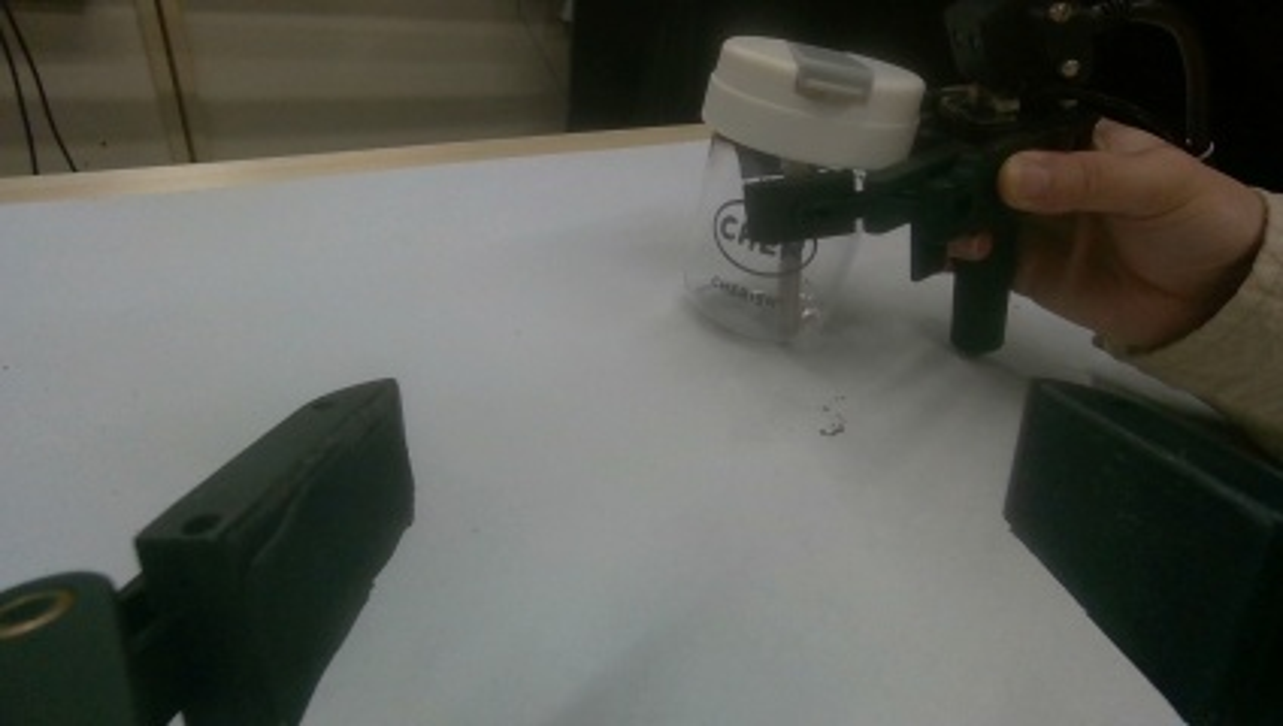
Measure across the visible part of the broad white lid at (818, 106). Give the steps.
Physical size ≈ 7.7 cm
Edge pixels: (710, 86), (918, 126)
Size in the image = √((918 − 710)² + (126 − 86)²) = 212 px
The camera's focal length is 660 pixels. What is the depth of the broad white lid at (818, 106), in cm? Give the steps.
Distance = focal length × physical size / size in the image = 660 × 7.7 / 212 = 24.0 cm
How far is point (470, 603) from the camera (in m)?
0.163
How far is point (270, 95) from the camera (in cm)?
134.2
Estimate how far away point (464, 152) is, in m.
0.519
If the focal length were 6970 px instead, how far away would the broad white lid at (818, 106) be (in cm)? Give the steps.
Distance = focal length × physical size / size in the image = 6970 × 7.7 / 212 = 253.2 cm
